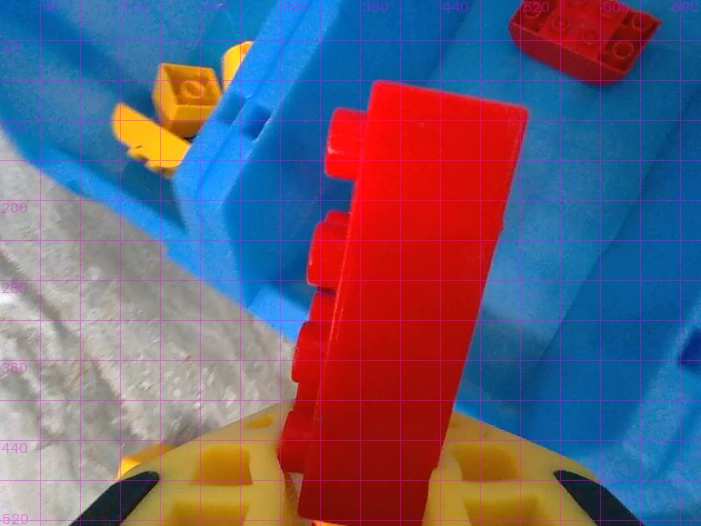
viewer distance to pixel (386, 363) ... 2.5 inches
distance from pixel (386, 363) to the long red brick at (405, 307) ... 0.4 inches
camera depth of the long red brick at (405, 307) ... 2.4 inches
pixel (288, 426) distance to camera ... 2.7 inches
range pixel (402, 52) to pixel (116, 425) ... 10.6 inches
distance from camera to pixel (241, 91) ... 5.7 inches
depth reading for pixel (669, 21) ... 8.6 inches
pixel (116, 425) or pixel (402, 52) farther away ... Pixel (116, 425)
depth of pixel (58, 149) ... 9.3 inches
